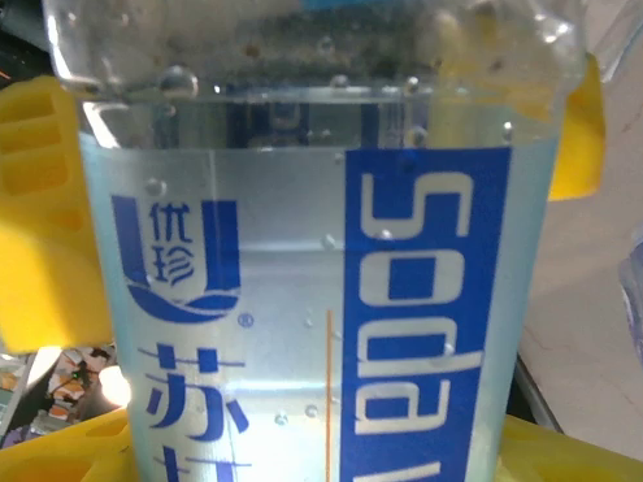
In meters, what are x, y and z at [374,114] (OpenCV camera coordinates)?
(0.005, -0.012, 0.048)

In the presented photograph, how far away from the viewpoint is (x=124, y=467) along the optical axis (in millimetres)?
67

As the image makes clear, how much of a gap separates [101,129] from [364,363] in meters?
0.036

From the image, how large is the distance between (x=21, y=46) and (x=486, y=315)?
197mm

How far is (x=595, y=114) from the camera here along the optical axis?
0.108 m

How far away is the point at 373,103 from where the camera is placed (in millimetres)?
48

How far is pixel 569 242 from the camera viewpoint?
0.445 metres

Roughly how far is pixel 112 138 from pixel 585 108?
98mm

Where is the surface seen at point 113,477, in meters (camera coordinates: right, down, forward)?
(-0.027, 0.031, 0.064)

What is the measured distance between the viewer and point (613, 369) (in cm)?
36.3

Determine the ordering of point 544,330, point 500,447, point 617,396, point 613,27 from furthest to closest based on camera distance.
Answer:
point 613,27, point 544,330, point 617,396, point 500,447

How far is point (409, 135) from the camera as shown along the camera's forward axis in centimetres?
4.9

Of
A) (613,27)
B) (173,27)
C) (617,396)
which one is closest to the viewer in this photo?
(173,27)

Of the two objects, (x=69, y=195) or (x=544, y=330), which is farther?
(x=544, y=330)

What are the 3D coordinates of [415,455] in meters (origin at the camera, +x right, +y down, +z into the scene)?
(0.011, 0.025, 0.060)

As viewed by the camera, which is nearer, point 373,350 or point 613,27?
point 373,350

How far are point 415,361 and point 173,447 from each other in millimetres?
30

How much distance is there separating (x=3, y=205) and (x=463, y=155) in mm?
72

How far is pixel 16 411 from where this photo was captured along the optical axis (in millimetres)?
798

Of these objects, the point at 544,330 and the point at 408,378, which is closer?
the point at 408,378

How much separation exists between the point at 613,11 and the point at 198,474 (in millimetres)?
592

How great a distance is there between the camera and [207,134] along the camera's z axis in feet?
0.158

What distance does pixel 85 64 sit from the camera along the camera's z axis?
0.048 m
